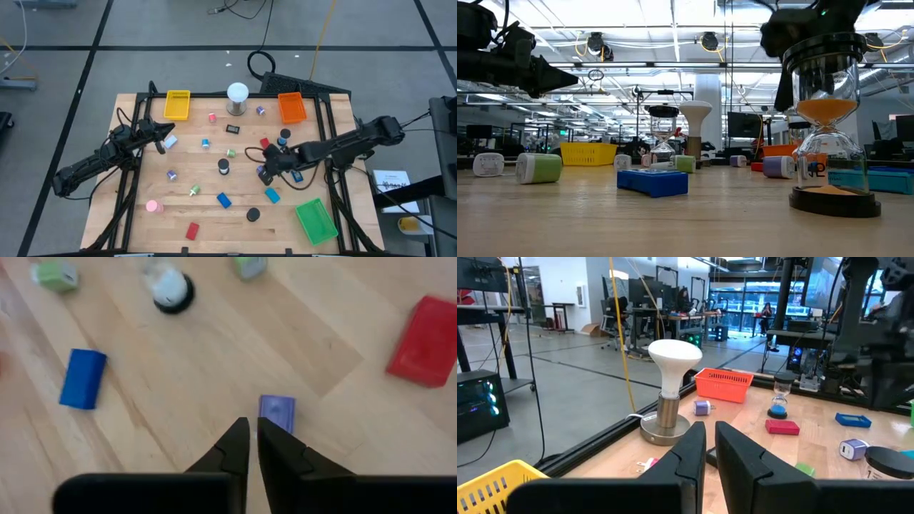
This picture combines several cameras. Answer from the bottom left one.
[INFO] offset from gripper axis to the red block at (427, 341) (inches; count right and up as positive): (5.2, 1.1)
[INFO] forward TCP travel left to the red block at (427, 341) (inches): 2.8
